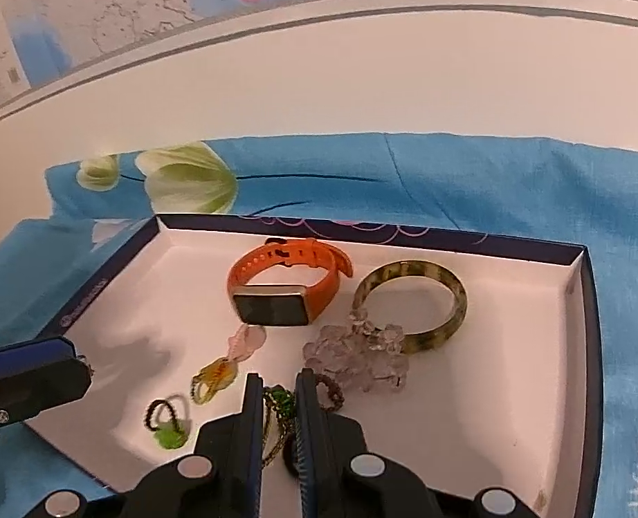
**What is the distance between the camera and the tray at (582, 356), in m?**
The camera is 0.163 m from the tray at (582, 356).

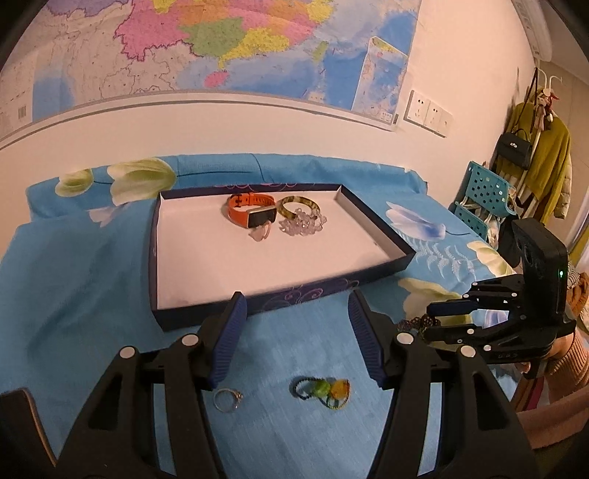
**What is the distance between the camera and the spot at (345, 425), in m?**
The camera is 0.121 m from the spot at (345, 425).

